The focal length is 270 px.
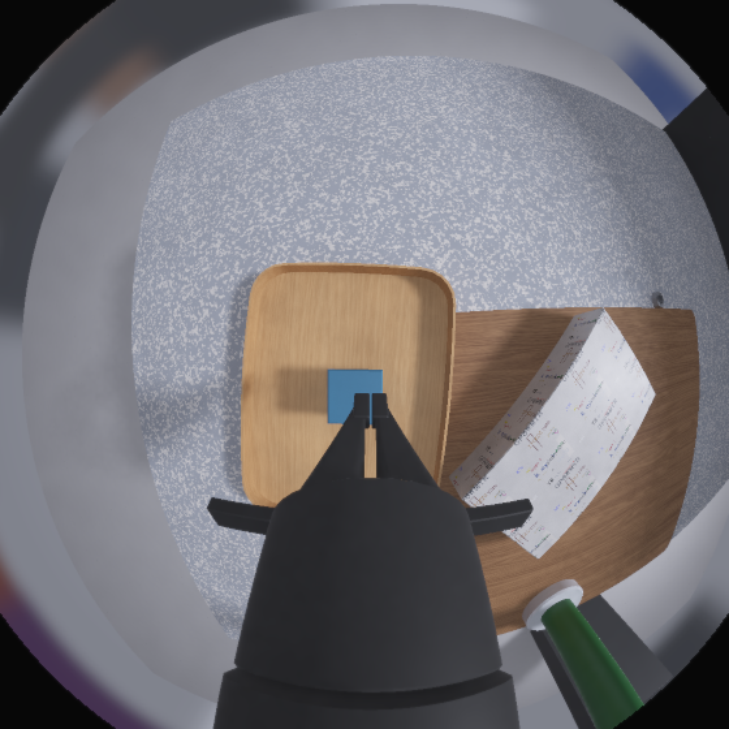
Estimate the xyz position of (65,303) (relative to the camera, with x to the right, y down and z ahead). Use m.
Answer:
(-2.621, -0.531, 1.323)

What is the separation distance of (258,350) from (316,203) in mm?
156

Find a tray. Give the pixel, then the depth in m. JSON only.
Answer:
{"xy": [341, 333], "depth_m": 0.231}

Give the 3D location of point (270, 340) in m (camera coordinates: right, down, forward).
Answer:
(-0.085, -0.022, 0.236)

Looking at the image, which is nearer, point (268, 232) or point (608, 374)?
point (608, 374)

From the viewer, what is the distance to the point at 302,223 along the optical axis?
23.9 cm

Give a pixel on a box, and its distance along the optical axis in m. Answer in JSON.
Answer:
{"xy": [561, 432], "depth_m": 0.174}

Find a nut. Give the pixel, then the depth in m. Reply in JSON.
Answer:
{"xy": [658, 300], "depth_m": 0.197}

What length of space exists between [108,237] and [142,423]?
223.9 centimetres

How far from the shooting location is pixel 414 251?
231mm

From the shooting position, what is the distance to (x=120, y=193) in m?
1.290

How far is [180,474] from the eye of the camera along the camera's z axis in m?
0.246

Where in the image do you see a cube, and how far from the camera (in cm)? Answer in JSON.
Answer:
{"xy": [346, 388], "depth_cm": 19.1}

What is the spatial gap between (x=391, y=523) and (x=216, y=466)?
0.260 metres

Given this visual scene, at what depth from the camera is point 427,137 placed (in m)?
0.231

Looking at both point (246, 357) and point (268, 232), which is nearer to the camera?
point (246, 357)

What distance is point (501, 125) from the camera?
0.735 ft

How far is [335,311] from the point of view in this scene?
23.2cm

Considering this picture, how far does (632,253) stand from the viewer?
0.691 ft

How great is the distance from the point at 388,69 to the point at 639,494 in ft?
2.294

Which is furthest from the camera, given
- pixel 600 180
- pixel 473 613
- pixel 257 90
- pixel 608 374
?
pixel 257 90
